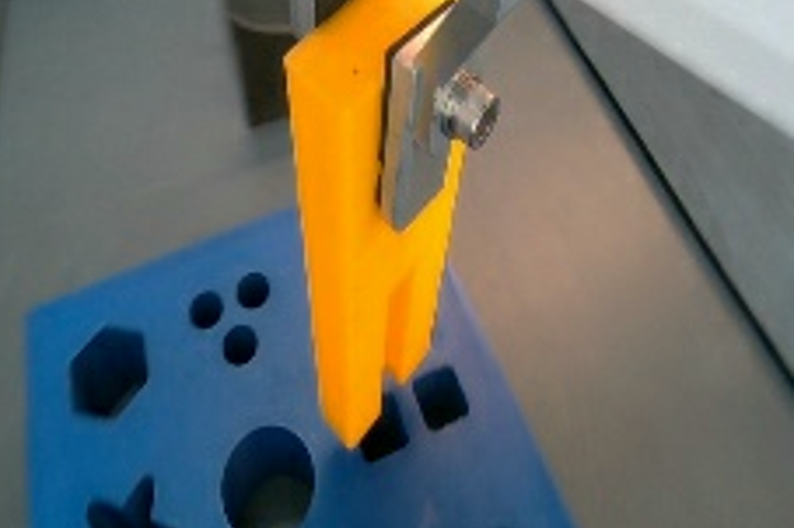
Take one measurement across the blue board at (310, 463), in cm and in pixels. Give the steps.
Actual size ≈ 24.2 cm
Edge pixels: (29, 463), (540, 463)
Size in pixels = 540 - 29 = 511 px
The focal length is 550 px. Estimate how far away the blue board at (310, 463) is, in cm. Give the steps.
Distance = focal length * actual size / size in pixels = 550 * 24.2 / 511 = 26.0 cm
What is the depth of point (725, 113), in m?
0.368
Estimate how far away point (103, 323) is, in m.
0.296
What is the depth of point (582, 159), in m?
0.408
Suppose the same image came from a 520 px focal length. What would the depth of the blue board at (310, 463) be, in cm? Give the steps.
Distance = focal length * actual size / size in pixels = 520 * 24.2 / 511 = 24.6 cm
